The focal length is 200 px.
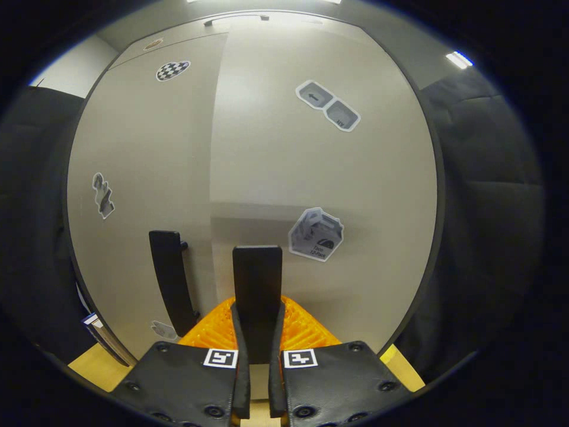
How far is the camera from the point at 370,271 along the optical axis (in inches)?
6.49

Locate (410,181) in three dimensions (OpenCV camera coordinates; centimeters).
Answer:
(12.7, -3.6, 15.8)

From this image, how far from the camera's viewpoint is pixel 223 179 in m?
0.140

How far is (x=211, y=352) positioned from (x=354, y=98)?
0.228m

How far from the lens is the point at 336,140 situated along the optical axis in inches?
5.66

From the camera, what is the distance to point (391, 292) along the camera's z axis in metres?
0.174

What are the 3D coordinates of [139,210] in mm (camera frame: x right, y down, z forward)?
(-154, -5, 162)

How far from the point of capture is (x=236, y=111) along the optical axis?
134mm

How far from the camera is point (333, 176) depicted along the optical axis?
0.147 metres

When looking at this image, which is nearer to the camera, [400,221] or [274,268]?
[274,268]

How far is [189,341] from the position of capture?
6.5cm

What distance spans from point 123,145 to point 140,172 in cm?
5.4

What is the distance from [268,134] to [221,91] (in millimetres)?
68

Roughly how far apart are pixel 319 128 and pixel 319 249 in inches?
4.47

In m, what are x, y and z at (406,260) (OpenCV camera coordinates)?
(0.134, 0.055, 0.170)

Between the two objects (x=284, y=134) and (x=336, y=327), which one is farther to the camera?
(x=336, y=327)

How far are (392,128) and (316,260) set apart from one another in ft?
0.526

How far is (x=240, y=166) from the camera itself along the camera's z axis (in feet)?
0.458

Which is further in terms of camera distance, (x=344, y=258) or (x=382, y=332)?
(x=382, y=332)

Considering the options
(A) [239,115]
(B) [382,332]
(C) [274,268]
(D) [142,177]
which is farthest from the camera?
(B) [382,332]

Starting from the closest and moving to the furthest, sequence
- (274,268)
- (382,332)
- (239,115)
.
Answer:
(274,268) → (239,115) → (382,332)

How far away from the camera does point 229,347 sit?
0.213ft

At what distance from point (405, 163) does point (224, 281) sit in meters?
0.212
